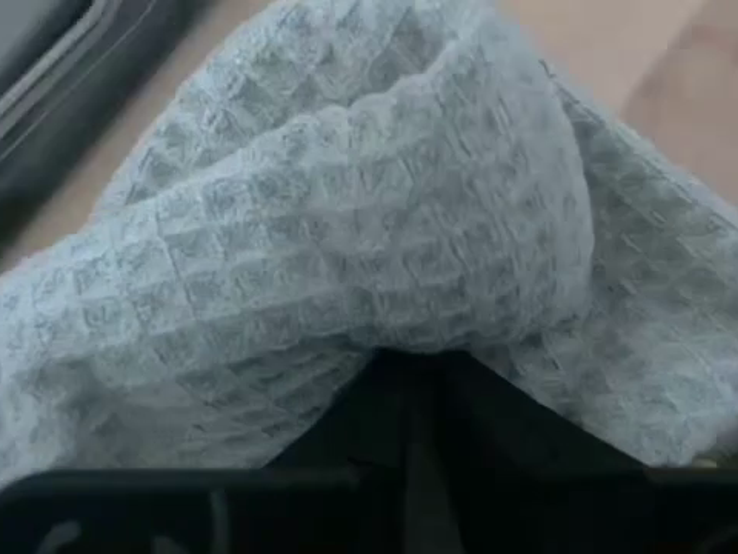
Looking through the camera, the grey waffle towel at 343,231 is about 0.082 meters away.
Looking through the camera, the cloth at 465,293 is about 0.085 meters away.
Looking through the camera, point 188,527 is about 0.036 meters away.
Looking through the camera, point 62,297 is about 0.087 meters away.
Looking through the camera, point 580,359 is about 0.098 meters away.
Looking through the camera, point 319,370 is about 0.091 meters away.
